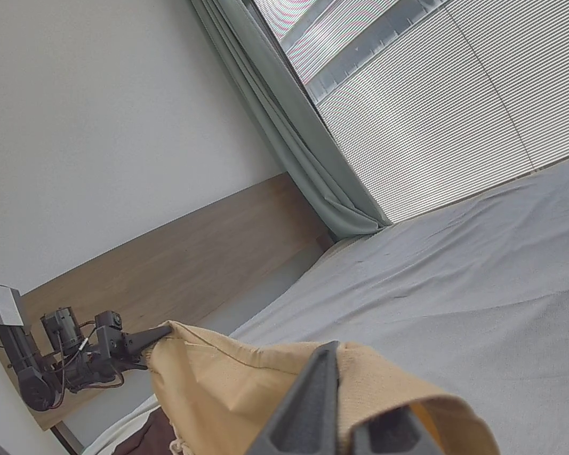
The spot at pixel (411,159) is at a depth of 110.7cm.
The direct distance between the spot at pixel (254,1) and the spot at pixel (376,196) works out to 139.2cm.
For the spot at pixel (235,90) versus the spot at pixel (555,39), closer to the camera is the spot at pixel (555,39).
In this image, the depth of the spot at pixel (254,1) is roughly 138.0cm.
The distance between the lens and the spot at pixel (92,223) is 96.4cm.
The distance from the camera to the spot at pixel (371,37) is 101.1cm.
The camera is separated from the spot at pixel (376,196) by 130.1cm.
